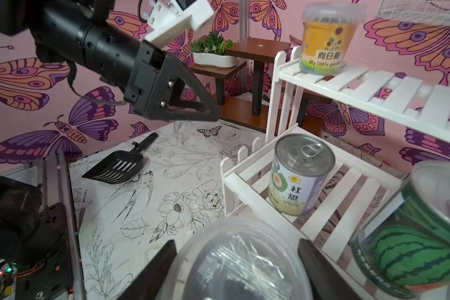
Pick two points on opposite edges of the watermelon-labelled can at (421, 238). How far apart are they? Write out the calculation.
Real size ≈ 11.1 cm
Opposite edges: (421, 162), (421, 292)
Size in pixels = 292 − 162 = 130 px
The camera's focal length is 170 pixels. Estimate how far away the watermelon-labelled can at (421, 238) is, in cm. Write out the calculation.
Depth = focal length × real size ÷ size in pixels = 170 × 11.1 ÷ 130 = 14.5 cm
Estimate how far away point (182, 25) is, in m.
0.208
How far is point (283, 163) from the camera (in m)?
0.211
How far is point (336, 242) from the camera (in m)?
0.224
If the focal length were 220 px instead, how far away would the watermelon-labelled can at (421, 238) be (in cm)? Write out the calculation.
Depth = focal length × real size ÷ size in pixels = 220 × 11.1 ÷ 130 = 18.8 cm
